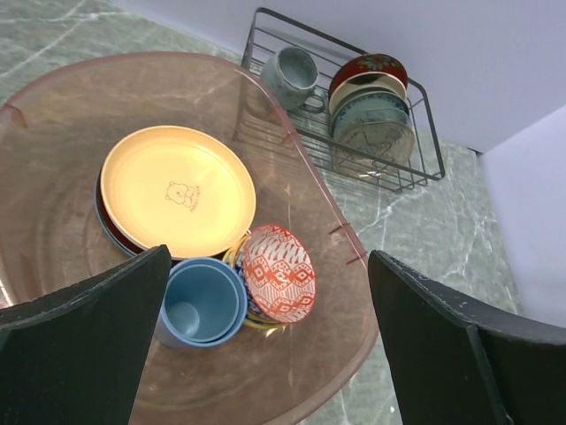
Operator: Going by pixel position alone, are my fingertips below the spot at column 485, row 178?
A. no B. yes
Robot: B
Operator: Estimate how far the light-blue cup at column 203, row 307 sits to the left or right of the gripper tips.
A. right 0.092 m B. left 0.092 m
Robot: B
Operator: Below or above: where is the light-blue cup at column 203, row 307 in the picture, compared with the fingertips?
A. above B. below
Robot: B
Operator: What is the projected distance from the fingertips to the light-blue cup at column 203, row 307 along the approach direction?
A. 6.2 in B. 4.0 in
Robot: B
